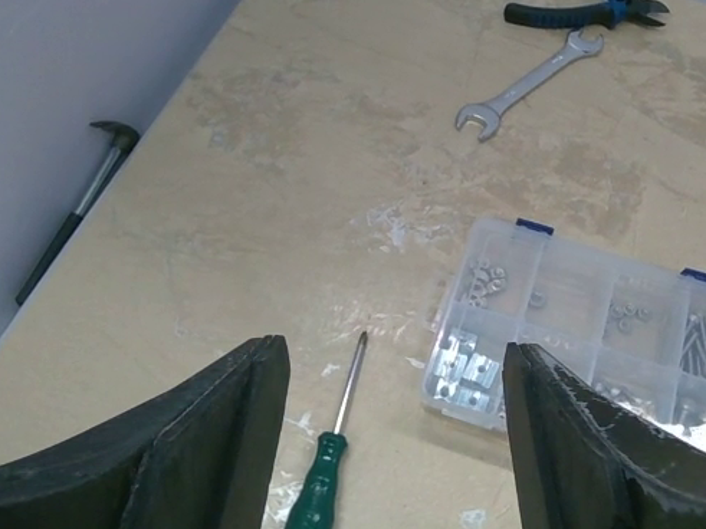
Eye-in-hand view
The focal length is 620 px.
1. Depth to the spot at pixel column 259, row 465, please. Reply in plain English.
13 cm.
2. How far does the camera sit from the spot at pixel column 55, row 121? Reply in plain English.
Looks like 48 cm.
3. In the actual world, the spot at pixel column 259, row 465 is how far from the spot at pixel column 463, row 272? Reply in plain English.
The distance is about 30 cm.
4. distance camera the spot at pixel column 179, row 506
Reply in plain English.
It's about 9 cm away.
